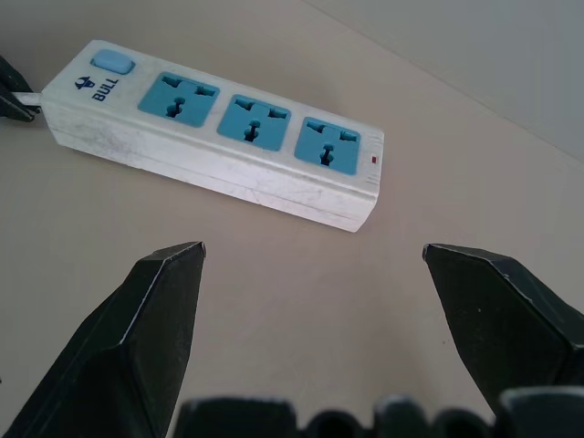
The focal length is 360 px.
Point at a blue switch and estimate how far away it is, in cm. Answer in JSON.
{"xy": [114, 61], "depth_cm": 19.6}
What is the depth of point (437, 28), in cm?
32.7
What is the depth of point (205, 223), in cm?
21.1
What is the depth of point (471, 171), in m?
0.290
